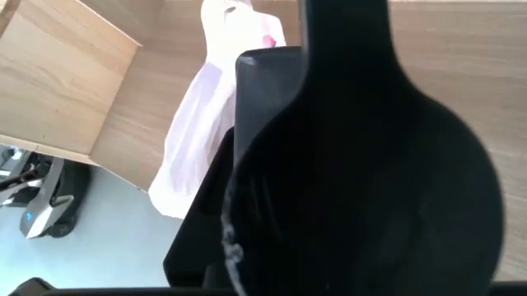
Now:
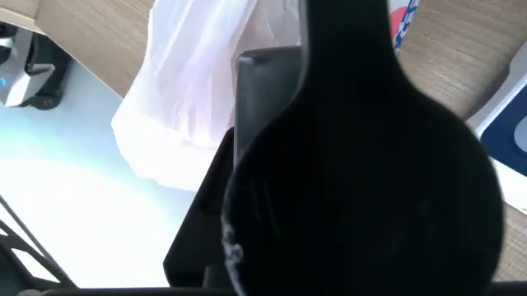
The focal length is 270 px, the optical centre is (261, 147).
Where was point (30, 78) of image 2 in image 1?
[52, 209]
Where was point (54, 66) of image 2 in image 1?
[73, 196]
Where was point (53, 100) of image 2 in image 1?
[68, 227]
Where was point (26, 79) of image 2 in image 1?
[49, 211]
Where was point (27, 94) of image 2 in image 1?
[47, 224]
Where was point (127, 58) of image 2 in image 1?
[149, 167]
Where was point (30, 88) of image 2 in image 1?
[51, 218]
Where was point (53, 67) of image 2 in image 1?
[72, 197]
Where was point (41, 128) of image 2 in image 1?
[53, 256]
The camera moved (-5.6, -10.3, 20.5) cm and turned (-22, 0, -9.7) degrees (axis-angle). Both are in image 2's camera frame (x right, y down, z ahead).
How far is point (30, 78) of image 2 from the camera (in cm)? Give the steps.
In image 1: (52, 209)
Lens distortion: small
With the camera's turn undone = (52, 209) rotated by (22, 0, 9.7) degrees = (51, 68)
Shift in x = 51 - 30 = 21 px
Pixels from centre = 51 - 261 = -210 px
Depth = (focal length * move right - pixels from centre * move ahead) / shift = (270 * (-5.6) - (-210) * 20.5) / 21 = (-1512 - (-4305)) / 21 = 2793 / 21 = 133.0 cm
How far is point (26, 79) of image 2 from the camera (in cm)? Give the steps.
In image 1: (49, 211)
Lens distortion: small
With the camera's turn undone = (49, 211) rotated by (22, 0, 9.7) degrees = (48, 69)
Shift in x = 48 - 26 = 22 px
Pixels from centre = 48 - 261 = -213 px
Depth = (focal length * move right - pixels from centre * move ahead) / shift = (270 * (-5.6) - (-213) * 20.5) / 22 = (-1512 - (-4366.5)) / 22 = 2854.5 / 22 = 129.8 cm
